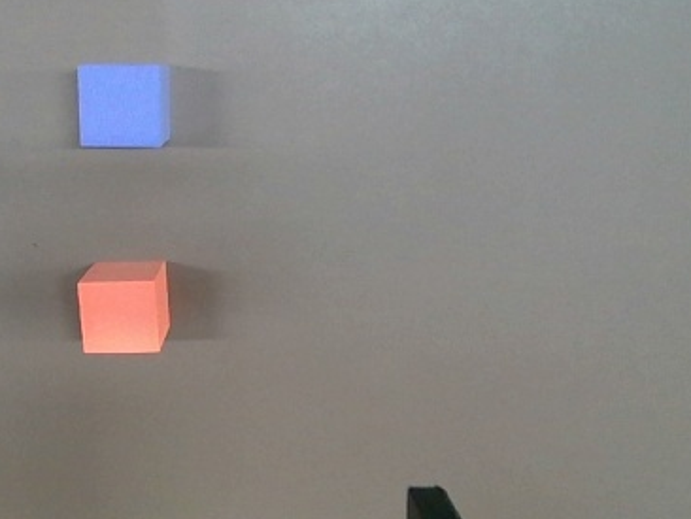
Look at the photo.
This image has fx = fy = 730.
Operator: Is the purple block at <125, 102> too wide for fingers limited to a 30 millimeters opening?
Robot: Yes
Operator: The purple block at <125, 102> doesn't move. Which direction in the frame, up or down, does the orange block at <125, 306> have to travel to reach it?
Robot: Up
